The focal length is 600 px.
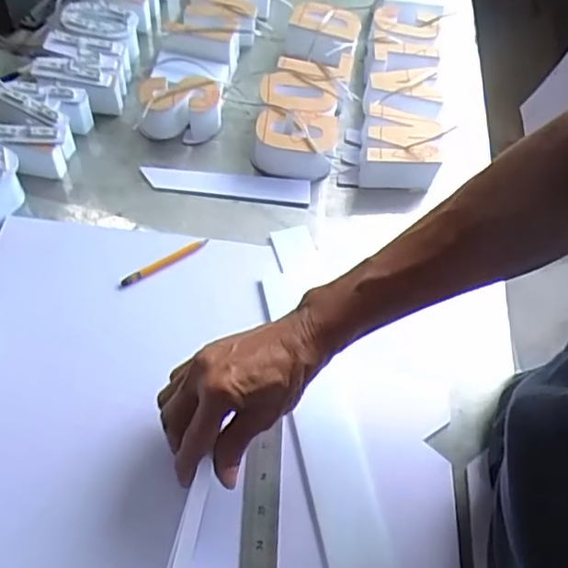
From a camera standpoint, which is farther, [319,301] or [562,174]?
[319,301]

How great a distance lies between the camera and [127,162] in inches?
25.04

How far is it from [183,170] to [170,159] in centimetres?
2.2

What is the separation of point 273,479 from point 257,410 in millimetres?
92

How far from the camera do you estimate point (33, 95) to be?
1.992ft

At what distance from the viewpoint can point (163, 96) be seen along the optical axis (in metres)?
0.625

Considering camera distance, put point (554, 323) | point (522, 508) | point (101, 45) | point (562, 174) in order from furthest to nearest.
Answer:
point (554, 323)
point (101, 45)
point (562, 174)
point (522, 508)

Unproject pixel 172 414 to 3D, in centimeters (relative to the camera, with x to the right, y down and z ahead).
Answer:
(-8.0, 9.3, 42.8)

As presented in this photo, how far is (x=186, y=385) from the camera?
16.50 inches

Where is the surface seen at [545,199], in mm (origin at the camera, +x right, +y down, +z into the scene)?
(162, -52, 370)

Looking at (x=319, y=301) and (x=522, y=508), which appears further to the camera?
(x=319, y=301)

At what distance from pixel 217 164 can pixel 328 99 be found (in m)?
0.141

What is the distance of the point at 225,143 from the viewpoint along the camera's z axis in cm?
66.6

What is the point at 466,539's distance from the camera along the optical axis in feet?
1.635

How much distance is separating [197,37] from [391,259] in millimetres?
411

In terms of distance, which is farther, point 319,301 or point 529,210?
point 319,301

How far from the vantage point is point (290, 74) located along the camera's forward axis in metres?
0.664

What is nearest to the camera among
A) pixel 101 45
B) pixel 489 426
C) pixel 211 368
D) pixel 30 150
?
pixel 211 368

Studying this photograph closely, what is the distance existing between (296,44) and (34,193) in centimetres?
35.6

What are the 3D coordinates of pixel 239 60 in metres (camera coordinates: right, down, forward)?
(-0.055, -0.277, 0.741)

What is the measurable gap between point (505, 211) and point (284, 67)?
376 millimetres

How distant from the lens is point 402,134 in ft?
2.087

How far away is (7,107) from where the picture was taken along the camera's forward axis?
602mm
